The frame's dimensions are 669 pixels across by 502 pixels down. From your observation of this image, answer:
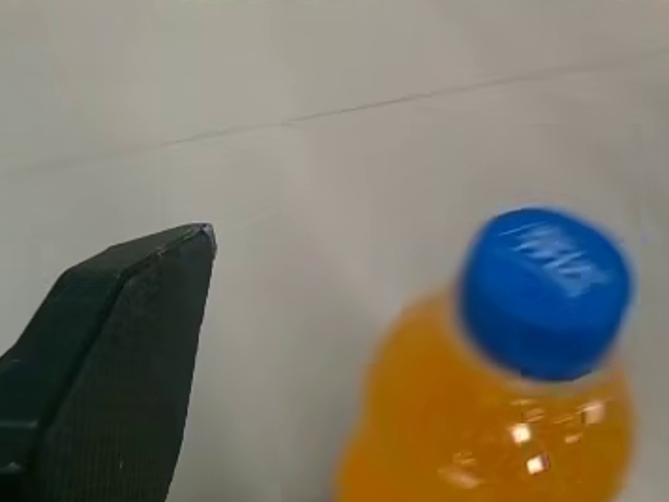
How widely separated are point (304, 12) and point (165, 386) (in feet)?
1.31

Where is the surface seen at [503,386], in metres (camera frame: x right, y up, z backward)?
(0.027, -0.021, -0.116)

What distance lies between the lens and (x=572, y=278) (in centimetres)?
8.7

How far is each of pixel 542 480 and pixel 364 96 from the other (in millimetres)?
299

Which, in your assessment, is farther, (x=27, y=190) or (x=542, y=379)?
(x=27, y=190)

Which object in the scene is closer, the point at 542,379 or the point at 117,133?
the point at 542,379

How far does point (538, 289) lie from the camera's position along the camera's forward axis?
0.295 ft

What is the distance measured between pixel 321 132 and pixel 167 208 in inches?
3.41

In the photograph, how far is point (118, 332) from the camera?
73mm

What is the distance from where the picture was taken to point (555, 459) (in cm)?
11.8

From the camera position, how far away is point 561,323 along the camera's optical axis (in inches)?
3.42

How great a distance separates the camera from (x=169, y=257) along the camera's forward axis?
0.289 ft

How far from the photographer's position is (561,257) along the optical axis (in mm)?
90

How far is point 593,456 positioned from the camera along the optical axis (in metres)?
0.12

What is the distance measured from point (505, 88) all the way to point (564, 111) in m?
0.04

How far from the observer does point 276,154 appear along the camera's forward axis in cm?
35.5

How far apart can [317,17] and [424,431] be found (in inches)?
14.47

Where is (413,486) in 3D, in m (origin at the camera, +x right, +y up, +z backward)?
(0.014, -0.040, -0.127)

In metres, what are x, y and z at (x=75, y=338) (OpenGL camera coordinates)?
(-0.023, -0.008, -0.069)

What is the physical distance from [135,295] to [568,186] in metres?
0.30
